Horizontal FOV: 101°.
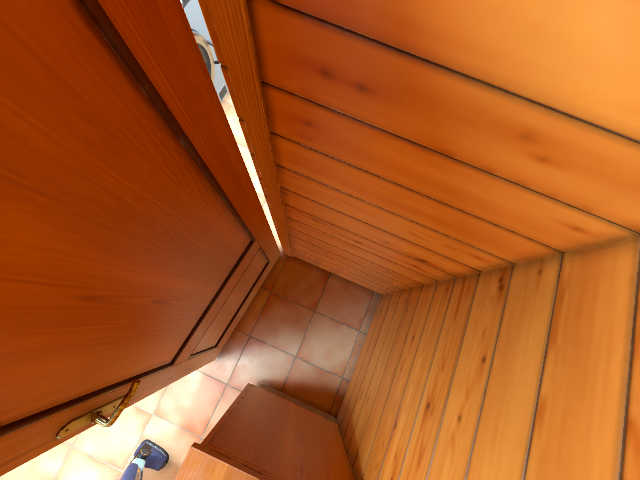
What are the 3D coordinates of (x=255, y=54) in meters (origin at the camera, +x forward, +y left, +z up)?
(0.405, 0.098, 0.282)

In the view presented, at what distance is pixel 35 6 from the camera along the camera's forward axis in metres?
0.248

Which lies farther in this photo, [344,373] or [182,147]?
[344,373]

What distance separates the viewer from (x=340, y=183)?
672mm

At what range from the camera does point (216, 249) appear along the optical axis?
35.01 inches

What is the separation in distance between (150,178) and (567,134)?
0.627 meters

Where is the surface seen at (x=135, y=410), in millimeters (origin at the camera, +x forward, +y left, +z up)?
(1600, 1107, -1023)

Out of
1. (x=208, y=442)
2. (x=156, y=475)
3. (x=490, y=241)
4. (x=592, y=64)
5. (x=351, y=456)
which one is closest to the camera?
(x=592, y=64)

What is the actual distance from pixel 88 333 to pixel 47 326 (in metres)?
0.108

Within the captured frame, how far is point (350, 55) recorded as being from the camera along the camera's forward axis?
0.351 m

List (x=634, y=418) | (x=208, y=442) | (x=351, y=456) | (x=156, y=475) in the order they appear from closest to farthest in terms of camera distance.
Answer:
(x=634, y=418) < (x=208, y=442) < (x=351, y=456) < (x=156, y=475)

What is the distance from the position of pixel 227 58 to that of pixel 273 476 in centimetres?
112.2

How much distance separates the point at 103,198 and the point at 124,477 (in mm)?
1597

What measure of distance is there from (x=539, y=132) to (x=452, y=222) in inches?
11.83

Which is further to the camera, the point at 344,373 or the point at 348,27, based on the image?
the point at 344,373

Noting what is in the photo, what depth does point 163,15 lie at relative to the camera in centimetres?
34.2

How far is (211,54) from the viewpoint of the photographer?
178.2cm

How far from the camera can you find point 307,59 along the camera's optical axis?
15.09 inches

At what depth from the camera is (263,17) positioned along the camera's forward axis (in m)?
0.352

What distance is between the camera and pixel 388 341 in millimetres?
1334

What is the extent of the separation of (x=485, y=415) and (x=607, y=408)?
0.812 ft

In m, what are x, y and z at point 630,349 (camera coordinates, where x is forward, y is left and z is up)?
(0.381, -0.443, -0.156)

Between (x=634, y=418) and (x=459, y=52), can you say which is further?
(x=634, y=418)
